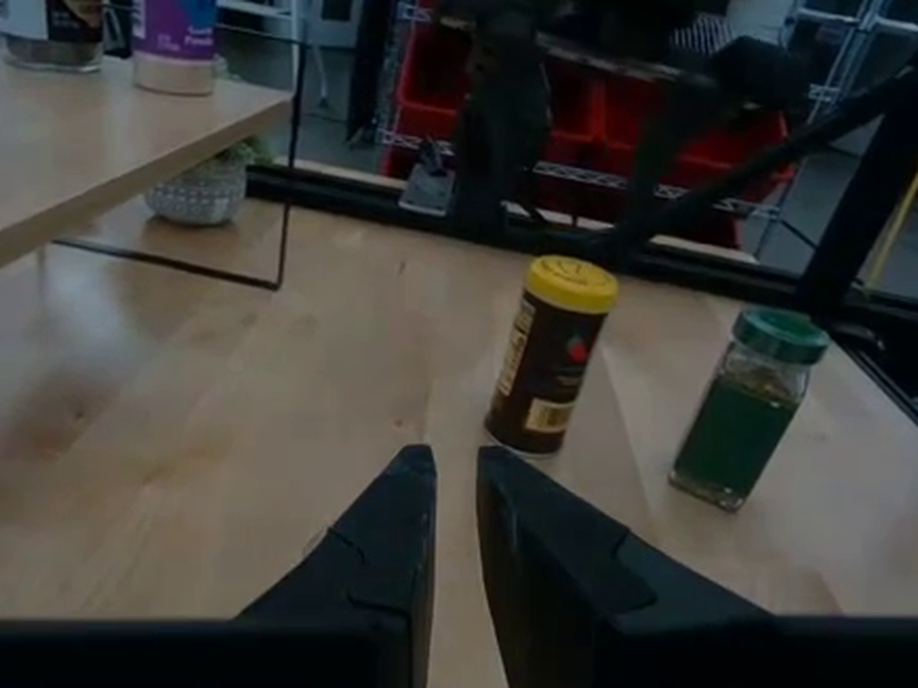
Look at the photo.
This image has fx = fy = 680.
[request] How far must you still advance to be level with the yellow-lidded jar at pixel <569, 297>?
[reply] 0.244 m
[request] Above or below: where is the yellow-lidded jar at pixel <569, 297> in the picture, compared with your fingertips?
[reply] above
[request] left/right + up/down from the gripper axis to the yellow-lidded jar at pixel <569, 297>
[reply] right: 0.079 m, down: 0.034 m
